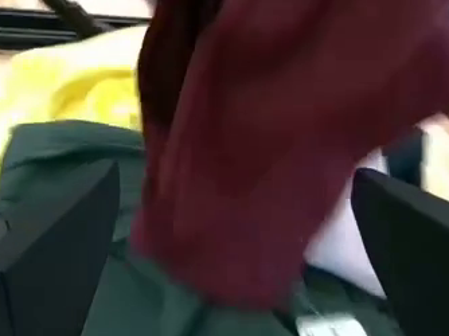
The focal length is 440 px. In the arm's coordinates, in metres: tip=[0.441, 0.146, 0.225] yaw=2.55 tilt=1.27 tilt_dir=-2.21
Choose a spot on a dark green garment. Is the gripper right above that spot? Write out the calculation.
Dark green garment: pixel (151, 320)
Where the gripper would land: below the picture
Error right in the picture ≈ -0.012 m
Error up in the picture ≈ 0.023 m
Picture right, in the arm's axes = (cos(yaw), sin(yaw)) = (cos(2.55), sin(2.55)) = (-0.830, 0.558)
Picture up, in the arm's axes = (-sin(yaw), cos(yaw)) = (-0.558, -0.830)
Move = error right × picture right + error up × picture up = -0.012 × (-0.830, 0.558) + 0.023 × (-0.558, -0.830) = (-0.003, -0.026) m
Goal = tip + move = (0.441, 0.146) + (-0.003, -0.026) = (0.438, 0.120) m
Distance to move = √((-0.003)² + (-0.026)²) = 0.026 m
Lined up (within 0.02 m)? 0.026 ≥ 0.02, so no
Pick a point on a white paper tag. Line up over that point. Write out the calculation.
White paper tag: pixel (334, 335)
Where the gripper would land: below the picture
Error right in the picture ≈ 0.071 m
Error up in the picture ≈ 0.020 m
Picture right, in the arm's axes = (cos(yaw), sin(yaw)) = (cos(2.55), sin(2.55)) = (-0.830, 0.558)
Picture up, in the arm's axes = (-sin(yaw), cos(yaw)) = (-0.558, -0.830)
Move = error right × picture right + error up × picture up = 0.071 × (-0.830, 0.558) + 0.020 × (-0.558, -0.830) = (-0.070, 0.023) m
Goal = tip + move = (0.441, 0.146) + (-0.070, 0.023) = (0.371, 0.169) m
Distance to move = √((-0.070)² + 0.023²) = 0.074 m
Lined up already (within 0.02 m)? 0.074 ≥ 0.02, so no
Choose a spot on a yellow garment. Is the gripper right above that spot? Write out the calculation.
Yellow garment: pixel (67, 82)
Where the gripper would land: below the picture
Error right in the picture ≈ -0.086 m
Error up in the picture ≈ 0.193 m
Picture right, in the arm's axes = (cos(yaw), sin(yaw)) = (cos(2.55), sin(2.55)) = (-0.830, 0.558)
Picture up, in the arm's axes = (-sin(yaw), cos(yaw)) = (-0.558, -0.830)
Move = error right × picture right + error up × picture up = -0.086 × (-0.830, 0.558) + 0.193 × (-0.558, -0.830) = (-0.036, -0.208) m
Goal = tip + move = (0.441, 0.146) + (-0.036, -0.208) = (0.405, -0.062) m
Distance to move = √((-0.036)² + (-0.208)²) = 0.211 m
Lined up (within 0.02 m)? 0.211 ≥ 0.02, so no
